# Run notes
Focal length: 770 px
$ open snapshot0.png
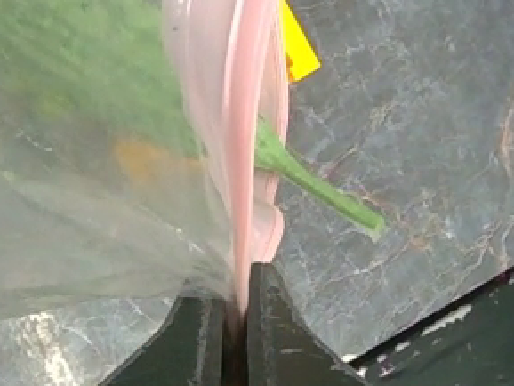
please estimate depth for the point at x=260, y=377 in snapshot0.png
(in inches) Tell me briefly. Estimated at 3.6 inches.
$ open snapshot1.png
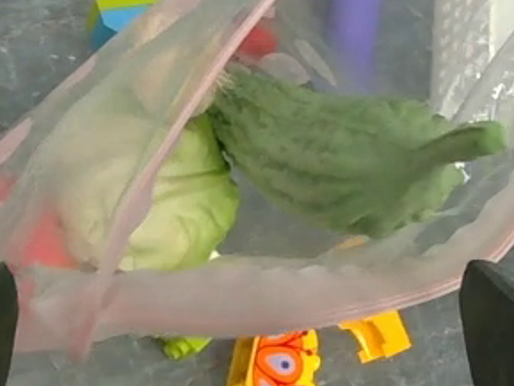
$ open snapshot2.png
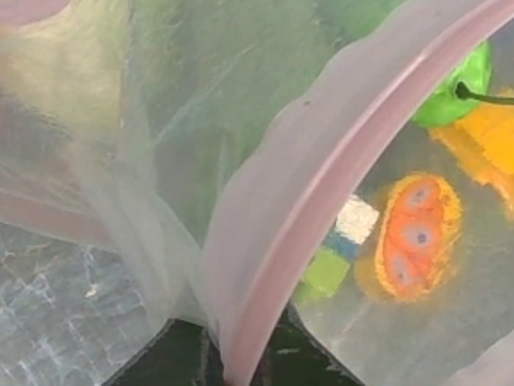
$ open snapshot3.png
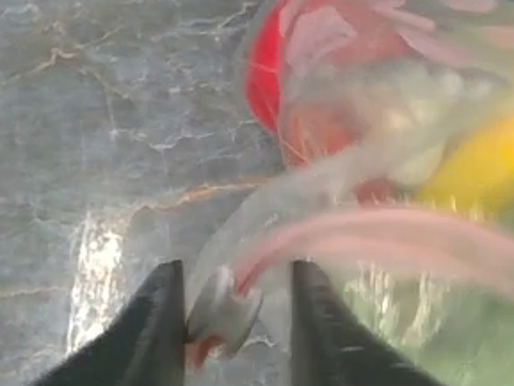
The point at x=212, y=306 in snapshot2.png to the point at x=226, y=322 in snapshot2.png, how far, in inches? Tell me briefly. approx 0.2 inches
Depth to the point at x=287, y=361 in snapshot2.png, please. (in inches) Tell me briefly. Approximately 3.8 inches.
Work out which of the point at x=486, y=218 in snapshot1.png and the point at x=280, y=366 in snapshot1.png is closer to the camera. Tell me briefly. The point at x=486, y=218 in snapshot1.png.
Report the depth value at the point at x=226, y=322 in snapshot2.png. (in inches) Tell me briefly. It's 4.3 inches away.
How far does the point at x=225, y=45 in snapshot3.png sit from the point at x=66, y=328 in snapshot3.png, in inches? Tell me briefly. approx 6.8 inches
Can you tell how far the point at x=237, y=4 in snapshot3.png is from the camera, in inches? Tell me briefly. The point at x=237, y=4 in snapshot3.png sits about 16.6 inches away.
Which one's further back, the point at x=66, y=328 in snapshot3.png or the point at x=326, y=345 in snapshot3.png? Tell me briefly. The point at x=66, y=328 in snapshot3.png is deeper.
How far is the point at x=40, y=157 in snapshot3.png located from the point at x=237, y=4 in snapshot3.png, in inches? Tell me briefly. Just about 5.3 inches.
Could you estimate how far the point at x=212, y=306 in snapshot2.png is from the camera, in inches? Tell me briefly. It's 4.5 inches away.
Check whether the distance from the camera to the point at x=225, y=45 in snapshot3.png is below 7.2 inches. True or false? False
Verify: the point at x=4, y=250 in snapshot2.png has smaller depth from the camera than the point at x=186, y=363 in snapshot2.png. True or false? False
